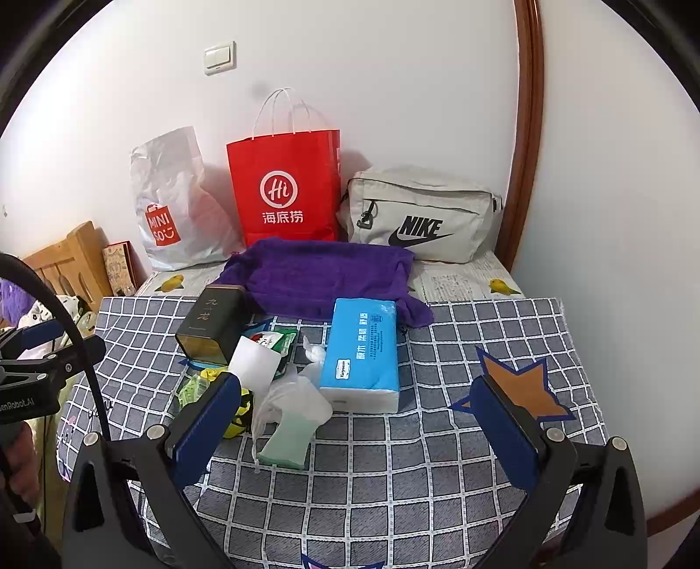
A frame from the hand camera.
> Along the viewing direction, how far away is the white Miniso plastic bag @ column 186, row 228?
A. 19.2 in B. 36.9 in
A
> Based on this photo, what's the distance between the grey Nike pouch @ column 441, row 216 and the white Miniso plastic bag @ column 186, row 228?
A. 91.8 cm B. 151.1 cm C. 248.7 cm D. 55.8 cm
D
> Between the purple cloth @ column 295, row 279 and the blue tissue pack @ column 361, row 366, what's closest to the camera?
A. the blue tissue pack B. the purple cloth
A
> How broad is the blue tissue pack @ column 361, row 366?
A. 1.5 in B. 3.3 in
B
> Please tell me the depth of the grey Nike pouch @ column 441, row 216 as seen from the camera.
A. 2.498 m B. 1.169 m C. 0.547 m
C
